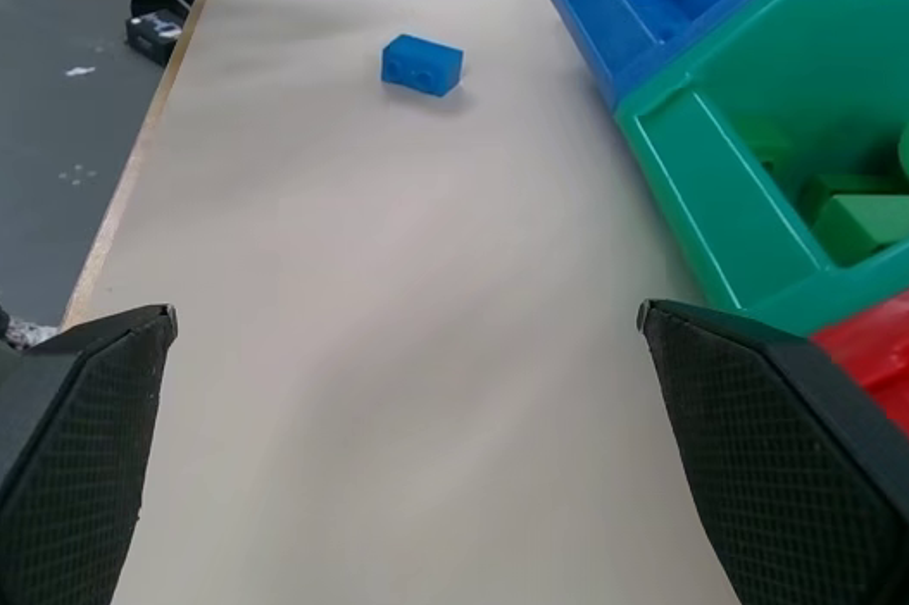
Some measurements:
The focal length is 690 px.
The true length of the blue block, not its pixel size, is 3.7 cm.
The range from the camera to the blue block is 29.0 cm.
